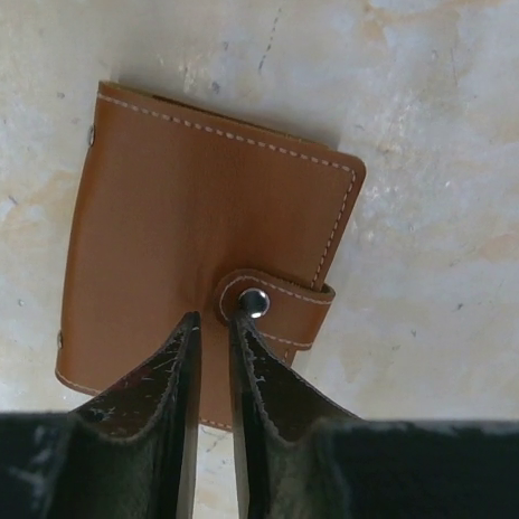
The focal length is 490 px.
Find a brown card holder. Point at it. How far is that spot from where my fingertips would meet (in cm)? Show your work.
Where the fingertips would meet: at (215, 320), depth ≈ 14.9 cm
Brown card holder: at (216, 199), depth ≈ 14.3 cm
Ahead = object depth - fingertip depth = 14.3 - 14.9 = -0.6 cm
Right of the fingertips ≈ 0.0 cm
Down from the fingertips ≈ -3.6 cm
Distance = √(ahead² + right² + down²) = √((-0.6)² + 0.0² + (-3.6)²) = 3.6 cm
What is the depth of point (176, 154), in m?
0.14
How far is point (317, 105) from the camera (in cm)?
14.6
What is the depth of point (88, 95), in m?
0.15
